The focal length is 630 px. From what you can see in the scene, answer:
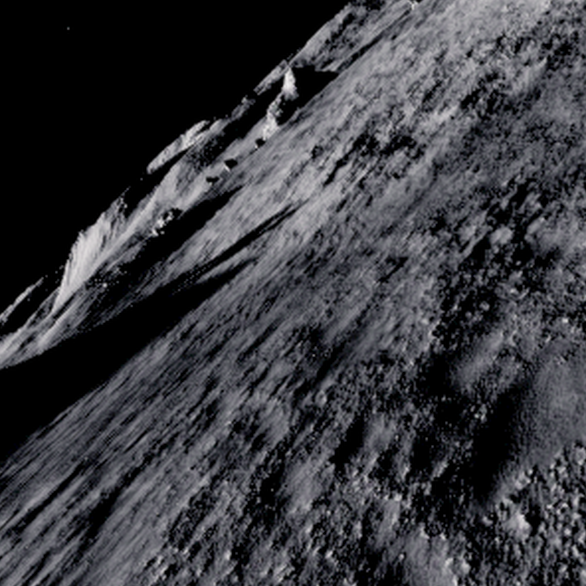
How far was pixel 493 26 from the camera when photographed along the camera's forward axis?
26955mm

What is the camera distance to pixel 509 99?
52.4ft

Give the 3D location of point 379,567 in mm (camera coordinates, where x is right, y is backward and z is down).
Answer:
(658, -4622, 2030)

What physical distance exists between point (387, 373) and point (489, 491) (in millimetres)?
3005

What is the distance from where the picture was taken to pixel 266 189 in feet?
142

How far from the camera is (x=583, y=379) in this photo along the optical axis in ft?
15.9

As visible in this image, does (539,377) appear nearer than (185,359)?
Yes

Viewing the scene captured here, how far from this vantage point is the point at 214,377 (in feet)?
41.2

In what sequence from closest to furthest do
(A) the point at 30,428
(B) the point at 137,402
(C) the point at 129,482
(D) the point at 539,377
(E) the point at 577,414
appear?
(E) the point at 577,414 < (D) the point at 539,377 < (C) the point at 129,482 < (B) the point at 137,402 < (A) the point at 30,428

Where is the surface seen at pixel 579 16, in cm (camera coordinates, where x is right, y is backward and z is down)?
(838, -1763, -805)

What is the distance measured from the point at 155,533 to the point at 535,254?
5746mm

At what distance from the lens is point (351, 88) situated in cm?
5697

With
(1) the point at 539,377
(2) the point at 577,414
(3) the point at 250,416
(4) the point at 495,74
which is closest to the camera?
(2) the point at 577,414

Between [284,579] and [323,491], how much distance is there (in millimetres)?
976

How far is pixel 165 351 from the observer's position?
61.8ft

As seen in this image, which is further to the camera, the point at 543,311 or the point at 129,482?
the point at 129,482

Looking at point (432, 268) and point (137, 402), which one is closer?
point (432, 268)

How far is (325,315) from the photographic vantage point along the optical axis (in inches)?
441

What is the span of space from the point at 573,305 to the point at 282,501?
3.50 m

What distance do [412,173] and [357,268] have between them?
5.20 m

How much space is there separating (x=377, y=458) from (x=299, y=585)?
137 cm

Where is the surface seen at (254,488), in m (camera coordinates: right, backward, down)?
(-0.39, -7.17, 2.18)

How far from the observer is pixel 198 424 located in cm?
1056
